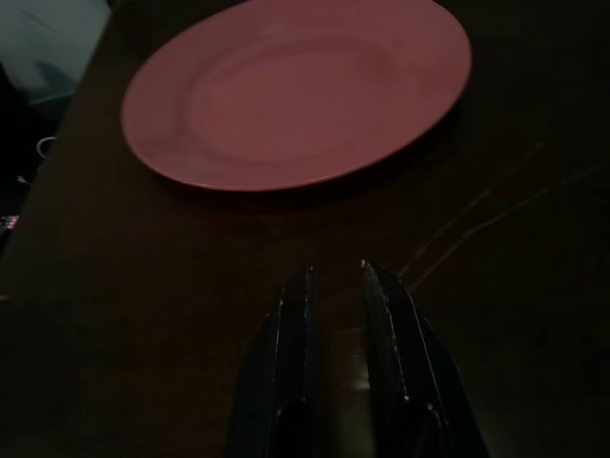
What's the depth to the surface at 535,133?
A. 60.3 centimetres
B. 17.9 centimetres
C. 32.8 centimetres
B.
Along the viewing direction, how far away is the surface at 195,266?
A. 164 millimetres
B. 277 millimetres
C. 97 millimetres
A.
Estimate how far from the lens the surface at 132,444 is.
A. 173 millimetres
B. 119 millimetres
B.
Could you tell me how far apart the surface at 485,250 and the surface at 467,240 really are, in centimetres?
0.7 centimetres
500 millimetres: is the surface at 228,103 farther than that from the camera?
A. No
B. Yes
A.
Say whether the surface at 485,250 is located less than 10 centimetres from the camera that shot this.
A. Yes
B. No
B.
